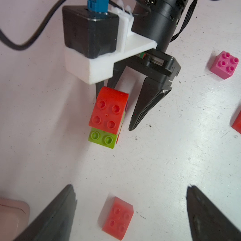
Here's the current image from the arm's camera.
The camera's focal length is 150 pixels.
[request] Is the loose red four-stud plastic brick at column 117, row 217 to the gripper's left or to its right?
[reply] left
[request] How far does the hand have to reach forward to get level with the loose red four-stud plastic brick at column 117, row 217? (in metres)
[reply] approximately 0.067 m
